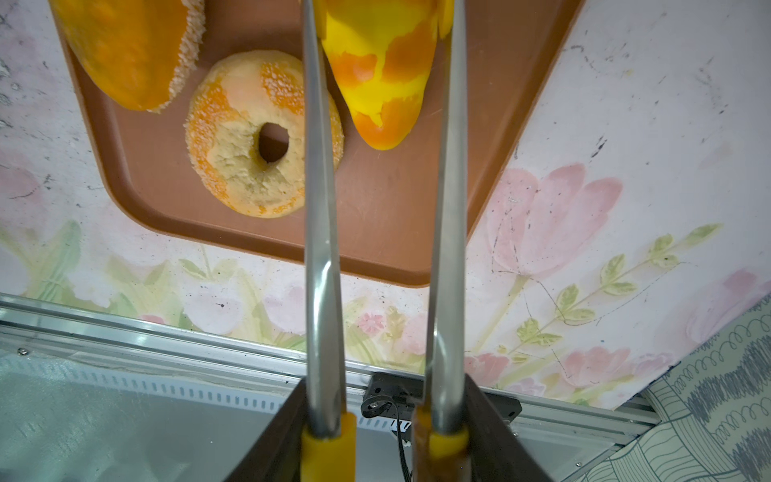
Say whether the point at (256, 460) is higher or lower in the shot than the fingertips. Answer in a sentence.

In the shot, the point at (256, 460) appears lower than the fingertips.

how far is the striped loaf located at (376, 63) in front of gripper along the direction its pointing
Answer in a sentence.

The forward offset of the striped loaf located at (376, 63) from the gripper's fingertips along the gripper's axis is 88 millimeters.

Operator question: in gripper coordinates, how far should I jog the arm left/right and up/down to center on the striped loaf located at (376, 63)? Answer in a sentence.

In the tool frame, pointing the fingers straight at the striped loaf located at (376, 63) calls for a shift of 4 millimeters left and 99 millimeters up.

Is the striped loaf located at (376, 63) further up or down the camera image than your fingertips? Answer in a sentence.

In the camera image, the striped loaf located at (376, 63) appears further up.

